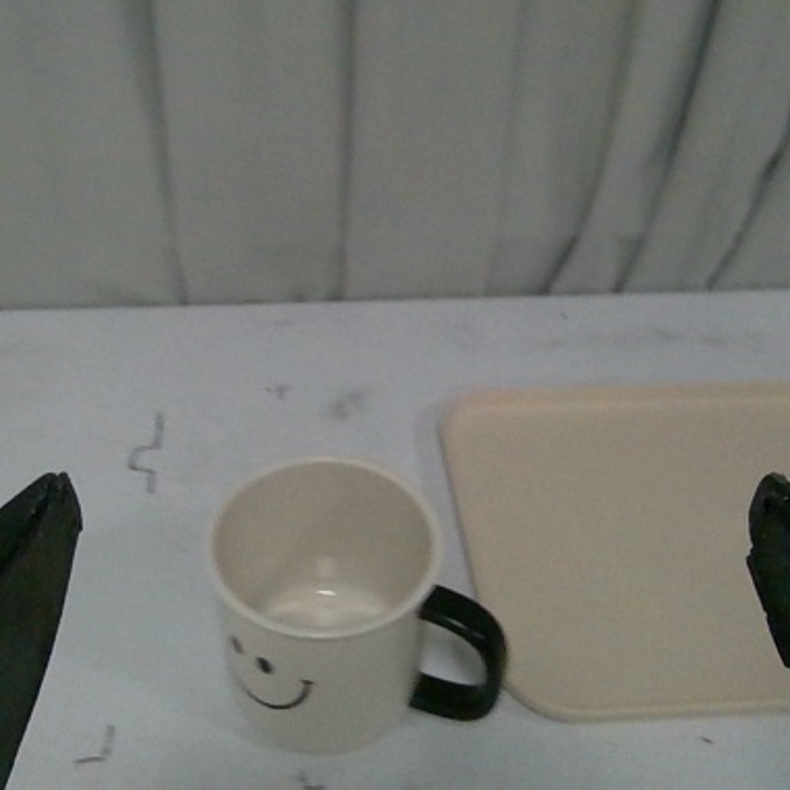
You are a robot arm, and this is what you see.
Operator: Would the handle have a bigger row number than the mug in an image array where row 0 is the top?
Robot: Yes
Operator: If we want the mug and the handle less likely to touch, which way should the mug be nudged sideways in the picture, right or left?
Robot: Left
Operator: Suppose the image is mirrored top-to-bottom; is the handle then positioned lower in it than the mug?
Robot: No
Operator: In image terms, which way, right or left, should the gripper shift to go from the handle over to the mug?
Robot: Left
